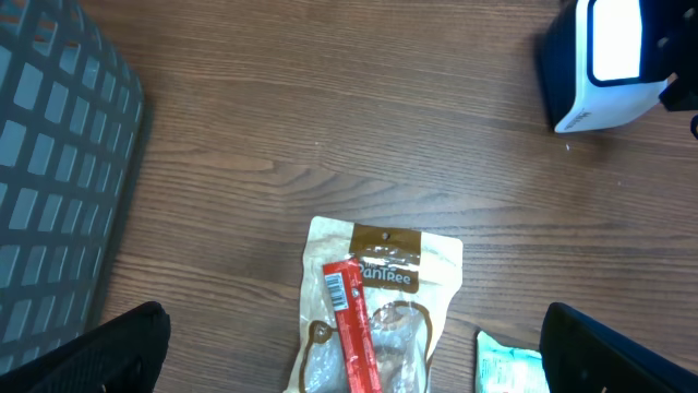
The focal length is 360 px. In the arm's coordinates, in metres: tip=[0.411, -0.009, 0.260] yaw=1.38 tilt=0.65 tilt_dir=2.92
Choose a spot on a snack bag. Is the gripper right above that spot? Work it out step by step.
Snack bag: pixel (410, 260)
Where the gripper would land: (341, 284)
Gap right in the image ≈ 0.067 m
Gap up in the image ≈ 0.023 m
Image right, in the arm's axes = (cos(yaw), sin(yaw)) = (cos(1.38), sin(1.38)) = (0.190, 0.982)
Image up, in the arm's axes = (-sin(yaw), cos(yaw)) = (-0.982, 0.190)
Move = gap right × image right + gap up × image up = 0.067 × (0.190, 0.982) + 0.023 × (-0.982, 0.190) = (-0.010, 0.070) m
Target = tip + move = (0.411, -0.009) + (-0.010, 0.070) = (0.401, 0.061) m
Distance to move = √((-0.010)² + 0.070²) = 0.071 m
Lined up (within 0.02 m)? 0.071 ≥ 0.02, so no
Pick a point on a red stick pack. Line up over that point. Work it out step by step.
Red stick pack: pixel (343, 272)
Where the gripper would land: (341, 284)
Gap right in the image ≈ 0.002 m
Gap up in the image ≈ 0.012 m
Image right, in the arm's axes = (cos(yaw), sin(yaw)) = (cos(1.38), sin(1.38)) = (0.190, 0.982)
Image up, in the arm's axes = (-sin(yaw), cos(yaw)) = (-0.982, 0.190)
Move = gap right × image right + gap up × image up = 0.002 × (0.190, 0.982) + 0.012 × (-0.982, 0.190) = (-0.011, 0.004) m
Target = tip + move = (0.411, -0.009) + (-0.011, 0.004) = (0.400, -0.005) m
Distance to move = √((-0.011)² + 0.004²) = 0.012 m
Already lined up (within 0.02 m)? 0.012 < 0.02, so yes
